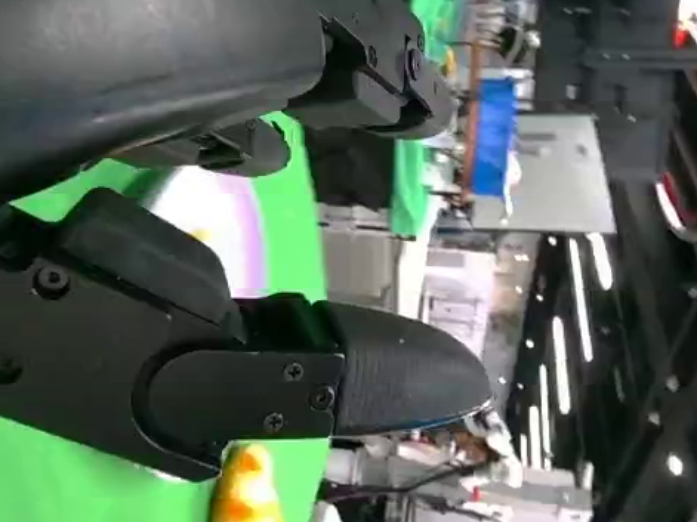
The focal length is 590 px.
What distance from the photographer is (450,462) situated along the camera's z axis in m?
2.88

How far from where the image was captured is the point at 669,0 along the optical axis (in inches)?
91.48

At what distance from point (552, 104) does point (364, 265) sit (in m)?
1.43

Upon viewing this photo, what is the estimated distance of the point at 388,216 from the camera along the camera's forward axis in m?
1.25

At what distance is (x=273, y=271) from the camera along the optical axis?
1.824ft

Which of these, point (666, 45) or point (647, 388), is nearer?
point (666, 45)

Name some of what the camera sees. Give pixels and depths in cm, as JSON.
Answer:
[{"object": "plate", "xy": [210, 219], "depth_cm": 39.0}]

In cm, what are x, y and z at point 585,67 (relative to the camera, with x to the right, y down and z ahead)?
(99.2, -81.8, 243.0)

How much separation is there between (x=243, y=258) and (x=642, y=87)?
7.931ft

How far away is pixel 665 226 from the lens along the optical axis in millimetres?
6169

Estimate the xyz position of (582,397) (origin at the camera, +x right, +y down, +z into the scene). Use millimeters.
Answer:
(2486, 1453, 6283)

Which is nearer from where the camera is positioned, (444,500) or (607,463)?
(444,500)

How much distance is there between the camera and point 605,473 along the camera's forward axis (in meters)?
6.26

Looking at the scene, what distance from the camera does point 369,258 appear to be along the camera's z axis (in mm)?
1539

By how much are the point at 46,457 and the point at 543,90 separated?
2.58m

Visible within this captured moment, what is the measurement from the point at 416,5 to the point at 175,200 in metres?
0.73

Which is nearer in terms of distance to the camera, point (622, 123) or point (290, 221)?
point (290, 221)

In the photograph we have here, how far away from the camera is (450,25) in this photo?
52.08 inches
